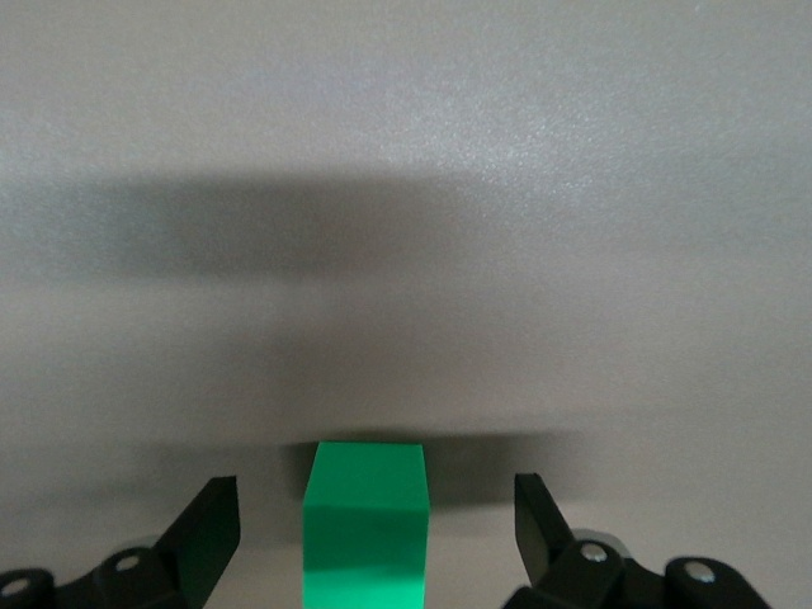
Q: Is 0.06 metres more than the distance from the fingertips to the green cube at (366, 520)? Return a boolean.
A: true
